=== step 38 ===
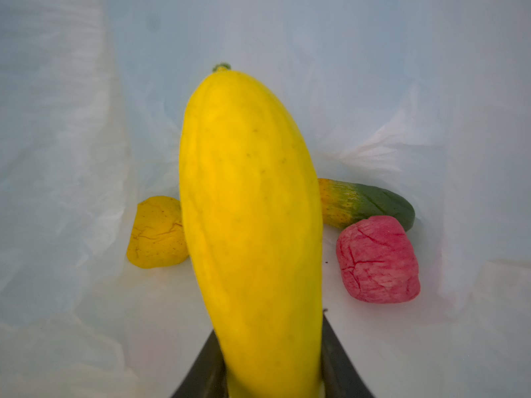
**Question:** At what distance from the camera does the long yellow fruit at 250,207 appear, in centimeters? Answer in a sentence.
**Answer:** Along the camera's viewing axis, the long yellow fruit at 250,207 is 6.0 centimetres out.

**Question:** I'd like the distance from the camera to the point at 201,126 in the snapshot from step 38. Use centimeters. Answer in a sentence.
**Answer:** The scene depth at the point at 201,126 in the snapshot from step 38 is 6.3 centimetres.

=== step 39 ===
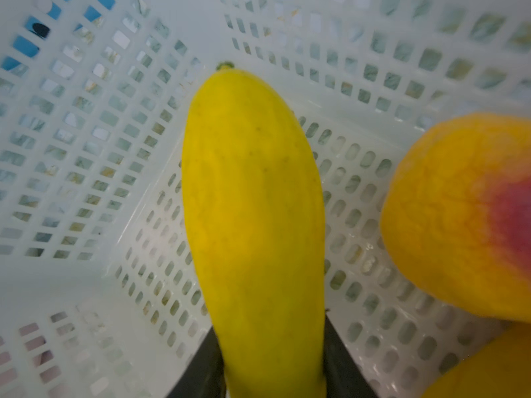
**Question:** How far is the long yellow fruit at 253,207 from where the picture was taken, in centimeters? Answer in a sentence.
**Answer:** The long yellow fruit at 253,207 sits 6.2 centimetres from the camera.

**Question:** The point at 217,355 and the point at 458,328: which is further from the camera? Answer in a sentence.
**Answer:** Comparing how far the point at 217,355 and the point at 458,328 are from the camera, the farther is the point at 458,328.

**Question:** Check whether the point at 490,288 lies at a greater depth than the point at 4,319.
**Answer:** No

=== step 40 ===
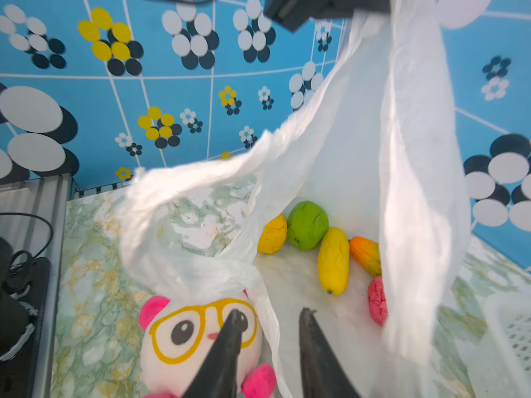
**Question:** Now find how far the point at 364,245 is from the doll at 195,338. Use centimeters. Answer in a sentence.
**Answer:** In the real scene, the doll at 195,338 and the point at 364,245 are separated by 27.0 centimetres, point to point.

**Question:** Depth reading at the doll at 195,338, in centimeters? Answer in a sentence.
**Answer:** In this image, the depth of the doll at 195,338 is roughly 21.8 centimetres.

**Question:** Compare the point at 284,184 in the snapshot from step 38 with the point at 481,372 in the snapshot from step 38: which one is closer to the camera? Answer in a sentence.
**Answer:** Checking the point at 284,184 in the snapshot from step 38 against the point at 481,372 in the snapshot from step 38, the one with less depth is the point at 284,184 in the snapshot from step 38.

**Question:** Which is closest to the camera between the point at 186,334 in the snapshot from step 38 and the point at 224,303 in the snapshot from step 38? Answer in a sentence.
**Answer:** Comparing the point at 186,334 in the snapshot from step 38 with the point at 224,303 in the snapshot from step 38, the nearer to the camera is the point at 224,303 in the snapshot from step 38.

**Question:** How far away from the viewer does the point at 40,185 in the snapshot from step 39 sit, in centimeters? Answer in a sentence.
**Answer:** By my estimate, the point at 40,185 in the snapshot from step 39 is 13.3 centimetres from the camera.

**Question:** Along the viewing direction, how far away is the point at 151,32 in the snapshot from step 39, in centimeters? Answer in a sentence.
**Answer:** Relative to the camera, the point at 151,32 in the snapshot from step 39 sits at a depth of 13.7 centimetres.

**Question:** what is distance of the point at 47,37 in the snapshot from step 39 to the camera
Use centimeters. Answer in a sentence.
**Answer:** Looking through the camera, the point at 47,37 in the snapshot from step 39 is about 10.8 centimetres away.

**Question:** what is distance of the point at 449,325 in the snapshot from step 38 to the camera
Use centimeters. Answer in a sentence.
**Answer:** Along the camera's viewing axis, the point at 449,325 in the snapshot from step 38 is 19.0 centimetres out.

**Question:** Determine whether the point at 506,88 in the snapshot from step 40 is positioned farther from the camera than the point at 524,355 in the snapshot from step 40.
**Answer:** Yes

